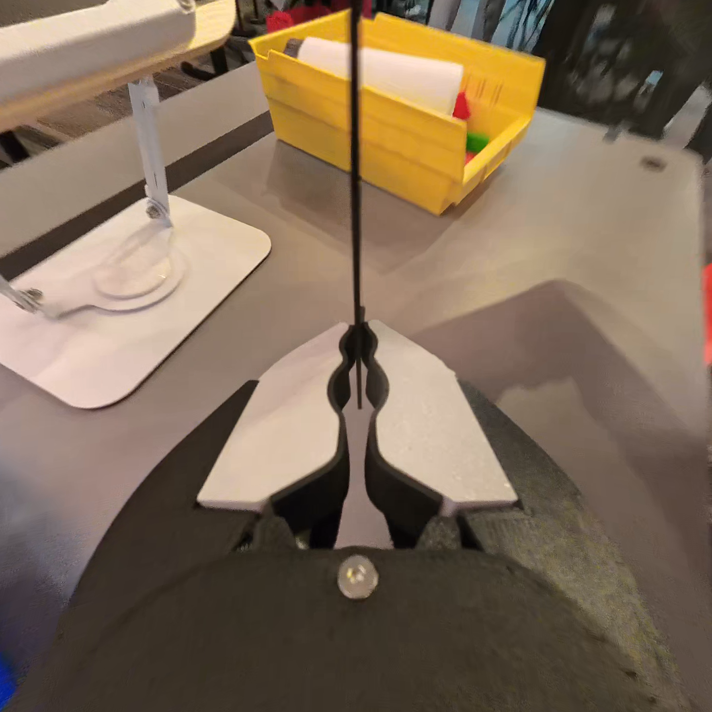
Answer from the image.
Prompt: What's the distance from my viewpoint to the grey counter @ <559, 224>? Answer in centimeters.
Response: That's 38.7 cm.

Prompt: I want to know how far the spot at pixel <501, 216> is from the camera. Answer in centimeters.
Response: I'd estimate 38.9 cm.

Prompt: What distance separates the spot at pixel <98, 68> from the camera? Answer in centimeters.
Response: I'd estimate 17.1 cm.

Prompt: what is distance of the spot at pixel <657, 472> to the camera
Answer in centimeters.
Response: Its depth is about 23.8 cm.

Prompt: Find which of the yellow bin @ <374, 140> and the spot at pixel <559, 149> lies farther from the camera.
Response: Looks like the spot at pixel <559, 149>.

